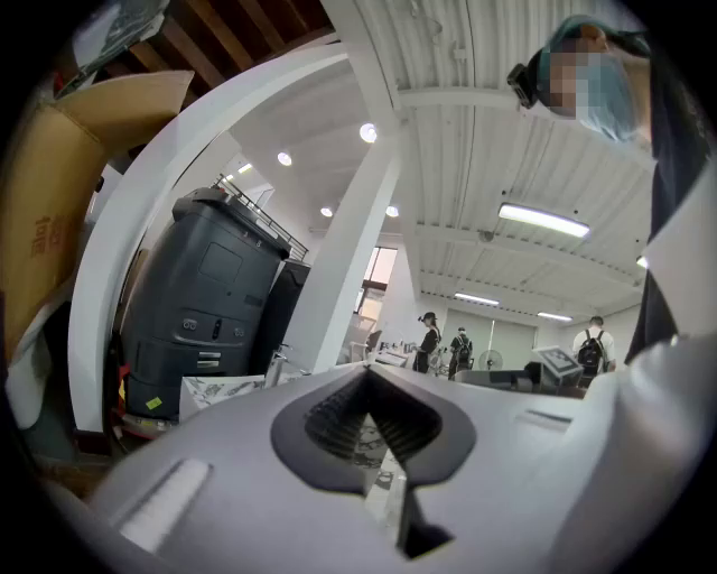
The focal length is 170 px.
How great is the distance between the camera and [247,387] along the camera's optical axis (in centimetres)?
37.2

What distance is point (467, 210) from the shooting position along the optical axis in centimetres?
217.0

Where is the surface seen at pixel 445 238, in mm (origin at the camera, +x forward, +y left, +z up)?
(2638, -1408, 795)

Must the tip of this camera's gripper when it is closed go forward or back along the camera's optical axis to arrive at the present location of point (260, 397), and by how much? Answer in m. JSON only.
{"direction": "back", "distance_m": 0.049}

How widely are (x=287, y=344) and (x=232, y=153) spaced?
1837 millimetres

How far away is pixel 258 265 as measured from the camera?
705mm

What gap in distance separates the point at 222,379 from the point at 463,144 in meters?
2.45

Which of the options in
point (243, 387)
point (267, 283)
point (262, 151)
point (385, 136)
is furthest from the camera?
point (262, 151)

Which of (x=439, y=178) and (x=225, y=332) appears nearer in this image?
(x=225, y=332)

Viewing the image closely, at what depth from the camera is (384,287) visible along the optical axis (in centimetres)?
579.5

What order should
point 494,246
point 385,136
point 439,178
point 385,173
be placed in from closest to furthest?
point 385,173, point 385,136, point 439,178, point 494,246

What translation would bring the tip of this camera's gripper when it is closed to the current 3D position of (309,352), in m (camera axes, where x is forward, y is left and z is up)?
(0.642, 0.255, -0.267)

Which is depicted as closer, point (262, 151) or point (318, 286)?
point (318, 286)

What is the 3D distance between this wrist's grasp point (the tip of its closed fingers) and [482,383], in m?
0.16

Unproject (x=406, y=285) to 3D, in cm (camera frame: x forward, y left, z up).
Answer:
(563.0, -149.9, -0.4)

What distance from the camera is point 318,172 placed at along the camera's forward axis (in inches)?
142.81

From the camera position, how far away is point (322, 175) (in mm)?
3711

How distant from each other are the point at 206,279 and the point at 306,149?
3.99 metres

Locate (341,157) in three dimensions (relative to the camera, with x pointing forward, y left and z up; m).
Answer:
(3.118, 0.447, 2.749)

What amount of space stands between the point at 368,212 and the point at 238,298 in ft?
2.64

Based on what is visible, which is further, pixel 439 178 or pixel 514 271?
pixel 514 271

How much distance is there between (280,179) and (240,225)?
466.6cm

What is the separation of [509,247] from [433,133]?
2.15 metres

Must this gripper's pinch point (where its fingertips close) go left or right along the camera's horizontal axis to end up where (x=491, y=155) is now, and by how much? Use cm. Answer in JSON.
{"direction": "right", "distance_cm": 138.8}

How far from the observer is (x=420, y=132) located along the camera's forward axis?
4.537 feet

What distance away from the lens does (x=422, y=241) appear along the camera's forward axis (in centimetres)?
343.5

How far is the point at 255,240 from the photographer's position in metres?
0.66
